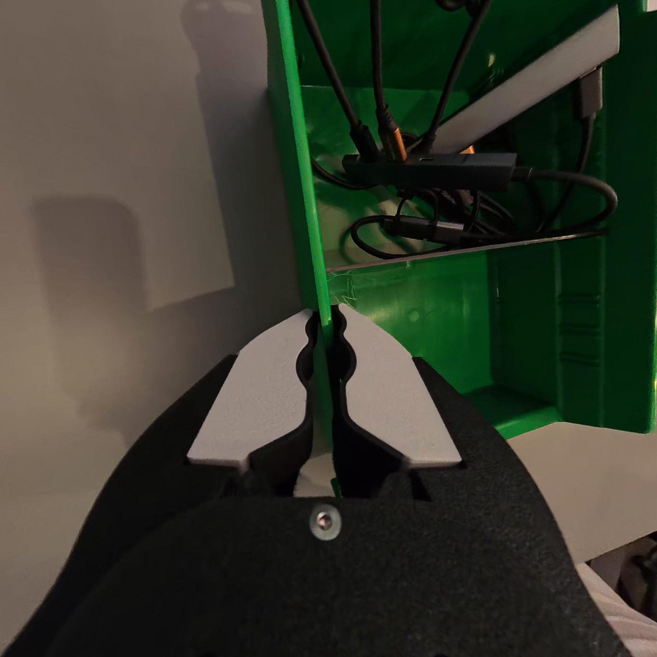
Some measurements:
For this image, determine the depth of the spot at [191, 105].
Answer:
17.6 centimeters
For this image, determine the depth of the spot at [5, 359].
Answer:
16.4 centimeters
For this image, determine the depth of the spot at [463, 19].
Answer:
16.0 centimeters
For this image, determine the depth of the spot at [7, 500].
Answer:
17.2 centimeters
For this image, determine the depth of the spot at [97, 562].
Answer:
4.7 centimeters
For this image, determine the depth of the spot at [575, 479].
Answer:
32.4 centimeters
